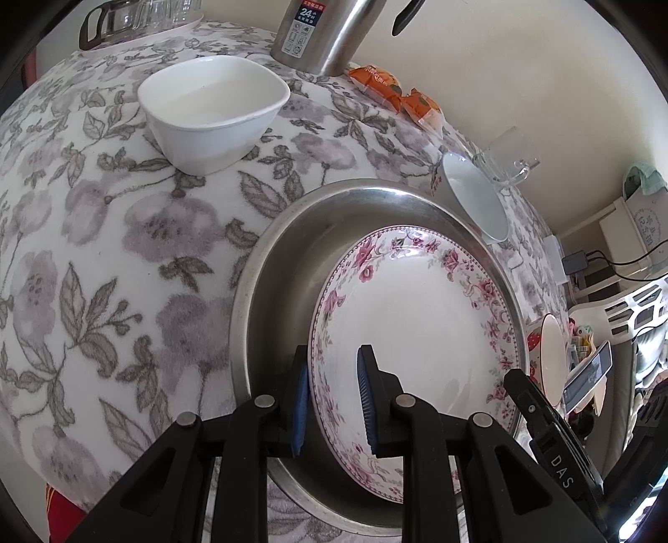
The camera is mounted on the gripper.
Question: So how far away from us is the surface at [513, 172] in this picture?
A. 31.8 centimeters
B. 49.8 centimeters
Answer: A

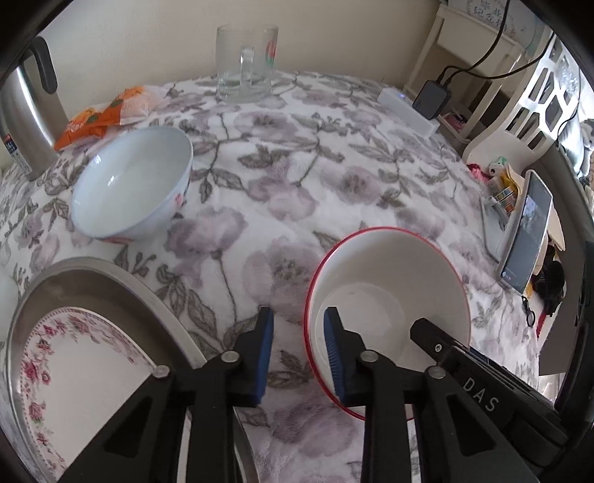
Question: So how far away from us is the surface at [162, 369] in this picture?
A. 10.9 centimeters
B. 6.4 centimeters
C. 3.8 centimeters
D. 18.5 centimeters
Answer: B

